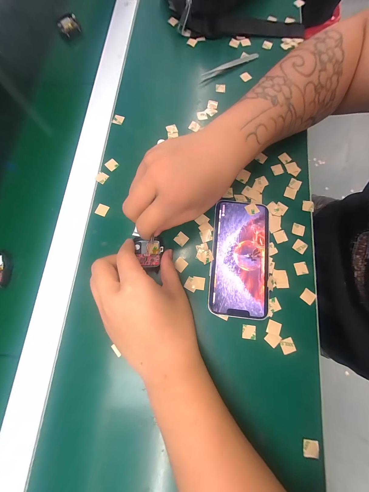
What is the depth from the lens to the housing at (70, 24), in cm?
34.3
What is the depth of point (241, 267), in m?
0.236
